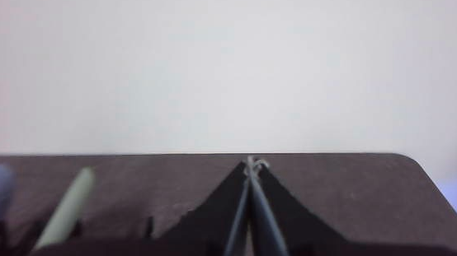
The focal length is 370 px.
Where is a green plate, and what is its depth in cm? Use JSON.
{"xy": [67, 210], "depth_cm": 49.1}
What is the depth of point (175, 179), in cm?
80.6
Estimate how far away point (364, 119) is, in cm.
87.4
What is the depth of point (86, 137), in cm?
89.0
